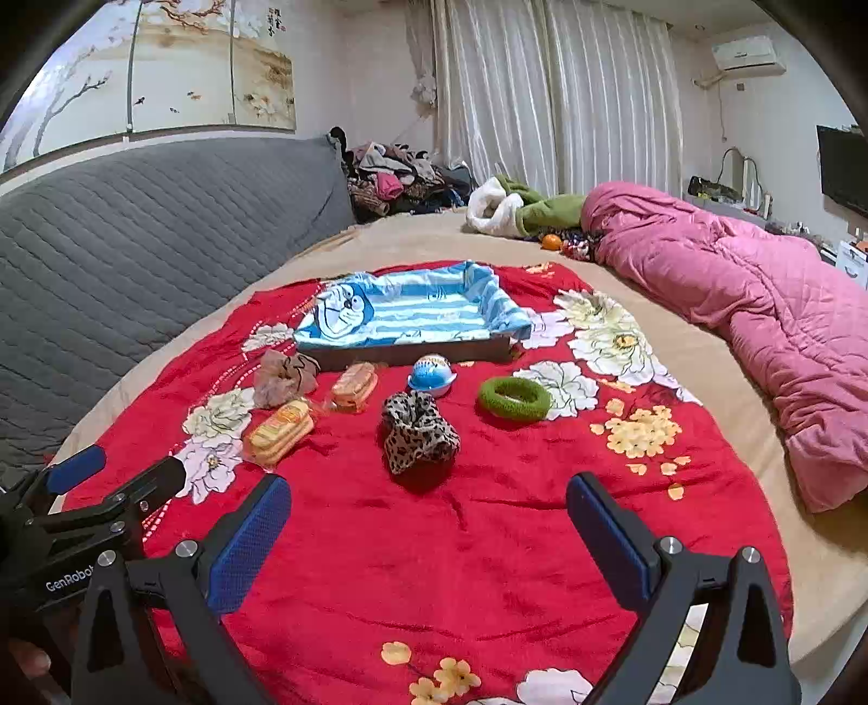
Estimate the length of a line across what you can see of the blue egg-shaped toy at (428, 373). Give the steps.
Physical size ~ 4.6 cm
Edge pixels: (413, 366), (451, 383)
Size in the image = sqrt((451 - 413)**2 + (383 - 366)**2) = 42 px
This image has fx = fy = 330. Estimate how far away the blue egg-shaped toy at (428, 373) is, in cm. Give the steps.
Depth = focal length * physical size / size in the image = 330 * 4.6 / 42 = 36.1 cm
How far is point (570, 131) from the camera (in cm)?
196.3
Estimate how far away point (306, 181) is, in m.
1.304
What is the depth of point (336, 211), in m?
1.580
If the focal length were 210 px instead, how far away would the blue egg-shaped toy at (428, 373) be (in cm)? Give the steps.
Depth = focal length * physical size / size in the image = 210 * 4.6 / 42 = 23.0 cm
